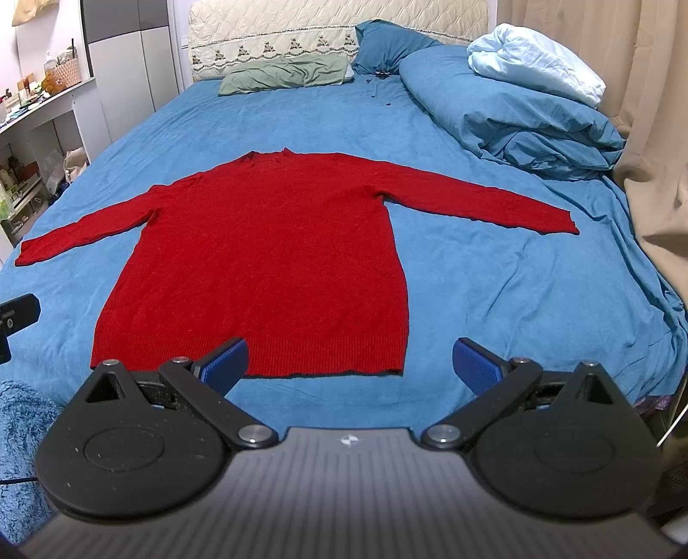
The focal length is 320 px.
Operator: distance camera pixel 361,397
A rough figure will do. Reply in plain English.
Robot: 0.33 meters.
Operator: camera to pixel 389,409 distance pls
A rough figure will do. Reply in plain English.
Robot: The camera is 0.32 meters from pixel 389,409.
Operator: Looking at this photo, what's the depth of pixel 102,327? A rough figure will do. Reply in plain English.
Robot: About 0.35 meters from the camera.
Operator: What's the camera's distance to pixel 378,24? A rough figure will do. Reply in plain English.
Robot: Depth: 1.40 meters.
